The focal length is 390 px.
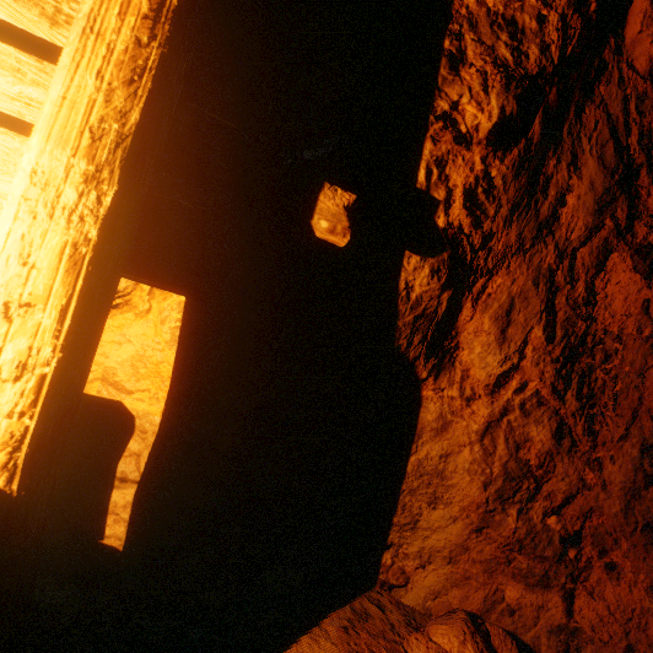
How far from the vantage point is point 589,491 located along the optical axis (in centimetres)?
235

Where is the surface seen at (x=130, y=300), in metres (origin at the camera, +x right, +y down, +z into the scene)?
(-0.78, -0.11, 1.51)

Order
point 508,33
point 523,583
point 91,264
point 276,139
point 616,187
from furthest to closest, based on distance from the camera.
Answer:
point 523,583 → point 616,187 → point 508,33 → point 276,139 → point 91,264

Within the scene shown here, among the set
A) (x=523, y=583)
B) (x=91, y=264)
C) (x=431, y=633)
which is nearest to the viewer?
(x=91, y=264)

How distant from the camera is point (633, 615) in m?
2.33

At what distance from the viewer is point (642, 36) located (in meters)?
1.96

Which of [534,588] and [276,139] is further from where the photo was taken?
[534,588]

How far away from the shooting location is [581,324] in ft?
7.38

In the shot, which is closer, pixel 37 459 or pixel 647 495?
pixel 37 459

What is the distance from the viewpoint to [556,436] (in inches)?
90.1

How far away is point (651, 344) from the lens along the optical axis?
2.36 metres

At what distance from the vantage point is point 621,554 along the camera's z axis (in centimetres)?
237

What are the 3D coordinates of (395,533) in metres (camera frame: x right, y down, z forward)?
(0.38, 1.14, 2.24)

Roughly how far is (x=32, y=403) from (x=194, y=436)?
0.95 m

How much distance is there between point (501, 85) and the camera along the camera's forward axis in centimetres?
155

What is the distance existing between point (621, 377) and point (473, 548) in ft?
4.20

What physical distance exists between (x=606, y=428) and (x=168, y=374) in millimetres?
2420

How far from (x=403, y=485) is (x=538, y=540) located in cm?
81

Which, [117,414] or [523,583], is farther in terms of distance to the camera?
[523,583]

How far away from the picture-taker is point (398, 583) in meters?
2.27

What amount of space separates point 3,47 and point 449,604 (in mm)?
2945

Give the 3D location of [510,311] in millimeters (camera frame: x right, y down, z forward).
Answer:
(926, -83, 2063)

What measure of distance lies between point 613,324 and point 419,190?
1.49 metres
